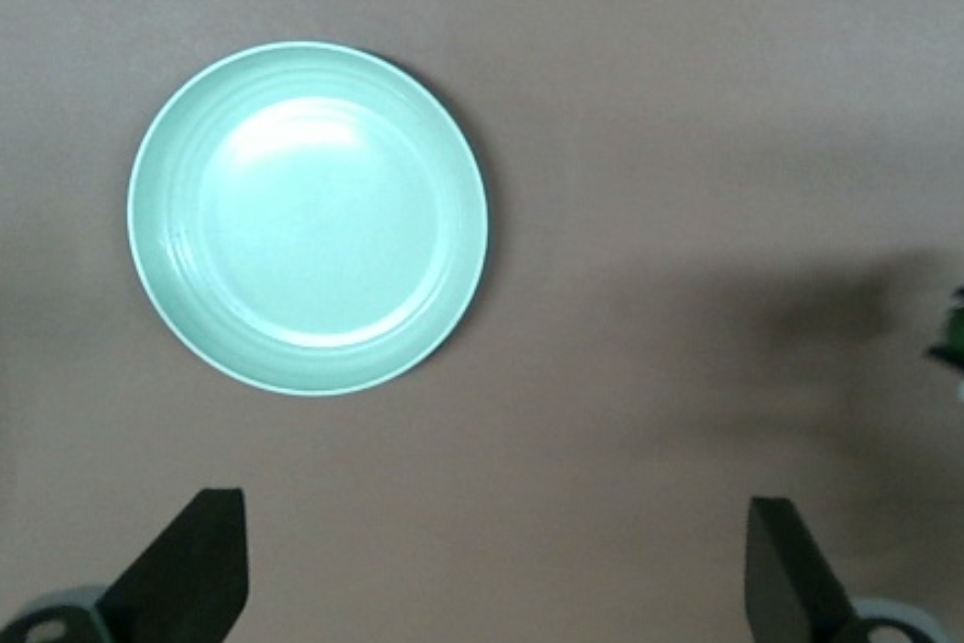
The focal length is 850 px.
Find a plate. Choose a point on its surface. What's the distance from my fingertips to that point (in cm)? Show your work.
Where the fingertips would meet: at (498, 543), depth ≈ 16.4 cm
Plate: at (308, 220), depth ≈ 49.1 cm
Forward = object depth - fingertip depth = 49.1 - 16.4 = 32.7 cm
Right of the fingertips ≈ -13.0 cm
Down from the fingertips ≈ -6.3 cm
Total distance = √(forward² + right² + down²) = √(32.7² + (-13.0)² + (-6.3)²) = 35.7 cm
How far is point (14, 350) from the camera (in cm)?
50.3
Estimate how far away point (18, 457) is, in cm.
51.3
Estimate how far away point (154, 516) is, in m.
0.521
